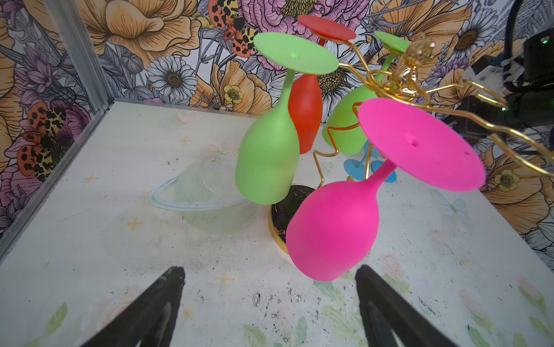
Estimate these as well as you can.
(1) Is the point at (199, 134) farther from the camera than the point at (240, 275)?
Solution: yep
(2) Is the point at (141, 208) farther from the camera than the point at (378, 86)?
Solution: yep
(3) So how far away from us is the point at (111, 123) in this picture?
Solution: 19 inches
